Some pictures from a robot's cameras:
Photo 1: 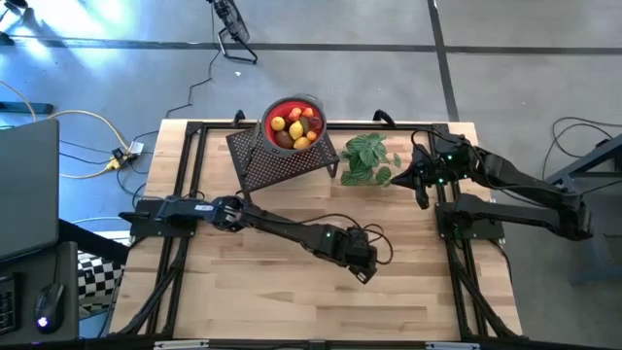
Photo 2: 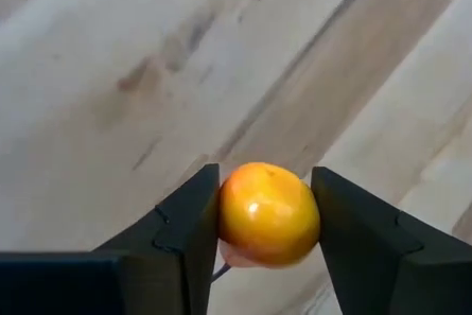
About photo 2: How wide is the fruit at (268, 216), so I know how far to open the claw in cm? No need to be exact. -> 3 cm
